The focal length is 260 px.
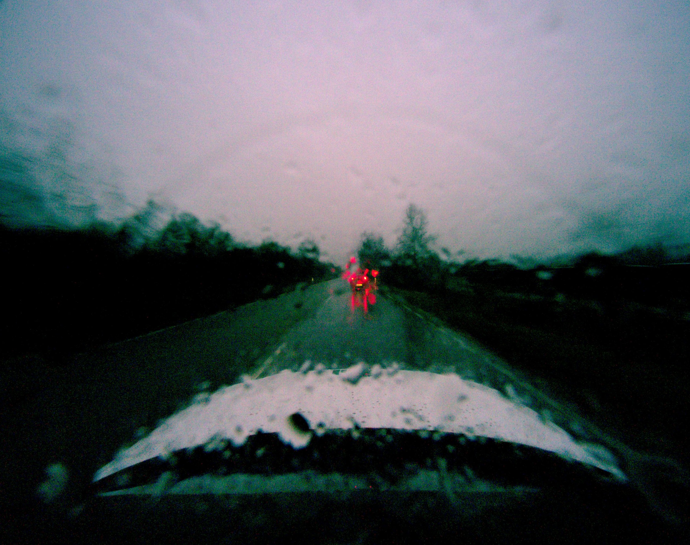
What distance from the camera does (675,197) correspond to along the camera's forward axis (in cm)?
613

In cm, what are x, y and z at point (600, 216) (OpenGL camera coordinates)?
(710, 153, -731)

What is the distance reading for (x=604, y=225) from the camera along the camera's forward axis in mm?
7178

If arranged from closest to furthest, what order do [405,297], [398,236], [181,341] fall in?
1. [181,341]
2. [405,297]
3. [398,236]

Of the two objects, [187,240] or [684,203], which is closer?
[684,203]

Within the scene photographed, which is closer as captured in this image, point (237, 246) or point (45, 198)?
point (45, 198)

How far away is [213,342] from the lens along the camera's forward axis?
596 cm

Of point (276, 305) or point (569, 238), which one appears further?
point (276, 305)

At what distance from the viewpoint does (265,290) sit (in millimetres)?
23650

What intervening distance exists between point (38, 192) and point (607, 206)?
17705mm

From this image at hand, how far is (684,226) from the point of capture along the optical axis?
610 cm

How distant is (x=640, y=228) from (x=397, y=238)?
88.5 feet

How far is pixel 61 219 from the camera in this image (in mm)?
9503

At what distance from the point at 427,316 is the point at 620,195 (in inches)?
240

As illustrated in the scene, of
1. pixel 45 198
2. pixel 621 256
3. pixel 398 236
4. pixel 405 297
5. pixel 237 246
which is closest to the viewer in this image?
pixel 621 256

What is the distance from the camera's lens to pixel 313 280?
3854 cm

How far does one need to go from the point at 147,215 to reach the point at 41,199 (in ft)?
27.6

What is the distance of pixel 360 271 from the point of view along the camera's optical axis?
906 inches

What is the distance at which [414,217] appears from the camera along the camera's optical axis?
31473 millimetres

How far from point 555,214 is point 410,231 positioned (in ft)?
77.6

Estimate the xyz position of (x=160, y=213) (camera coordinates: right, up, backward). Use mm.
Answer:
(-12965, 3878, -17653)

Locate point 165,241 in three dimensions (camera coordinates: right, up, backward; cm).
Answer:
(-1265, 198, -1768)

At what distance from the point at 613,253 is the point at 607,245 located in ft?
0.93
